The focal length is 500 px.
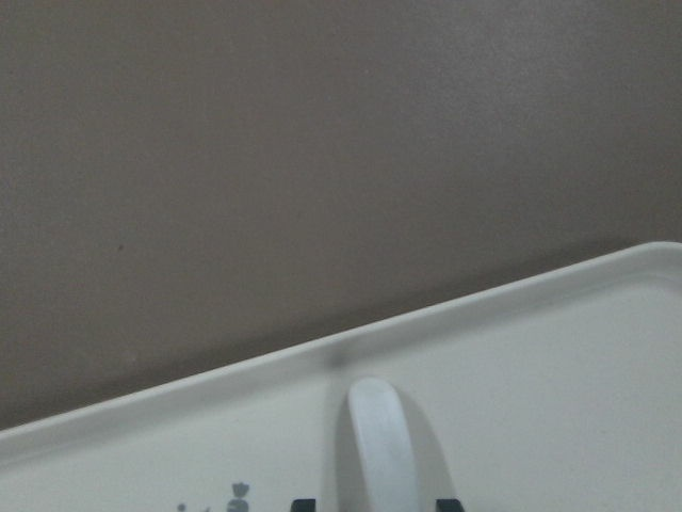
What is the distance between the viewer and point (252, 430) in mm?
169

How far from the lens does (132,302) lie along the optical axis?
181mm

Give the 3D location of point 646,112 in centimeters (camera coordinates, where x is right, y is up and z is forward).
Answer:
(12.8, 6.2, 20.8)

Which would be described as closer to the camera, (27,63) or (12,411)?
(12,411)

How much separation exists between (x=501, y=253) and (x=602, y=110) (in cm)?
7.9

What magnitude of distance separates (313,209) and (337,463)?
0.092 metres

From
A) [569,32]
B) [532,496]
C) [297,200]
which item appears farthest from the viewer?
[569,32]

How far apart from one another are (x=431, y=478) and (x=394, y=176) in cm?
11.1

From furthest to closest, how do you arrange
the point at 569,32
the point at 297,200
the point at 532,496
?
the point at 569,32 → the point at 297,200 → the point at 532,496

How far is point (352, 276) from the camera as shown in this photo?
0.186 m

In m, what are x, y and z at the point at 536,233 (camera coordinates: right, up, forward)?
(0.076, 0.010, 0.193)

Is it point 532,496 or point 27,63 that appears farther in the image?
point 27,63

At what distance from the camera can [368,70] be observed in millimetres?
209

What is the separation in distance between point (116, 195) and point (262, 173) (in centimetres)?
5.7

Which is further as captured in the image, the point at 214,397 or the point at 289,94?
the point at 289,94

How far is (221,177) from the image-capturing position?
0.639ft

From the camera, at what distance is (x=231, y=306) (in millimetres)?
181

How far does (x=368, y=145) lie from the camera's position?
0.200 meters

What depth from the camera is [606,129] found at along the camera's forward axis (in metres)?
0.205

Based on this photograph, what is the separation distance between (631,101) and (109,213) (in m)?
0.218

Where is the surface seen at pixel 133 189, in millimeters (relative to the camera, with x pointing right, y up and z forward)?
(-81, 27, 192)

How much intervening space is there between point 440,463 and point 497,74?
0.516ft

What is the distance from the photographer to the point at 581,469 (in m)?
0.169
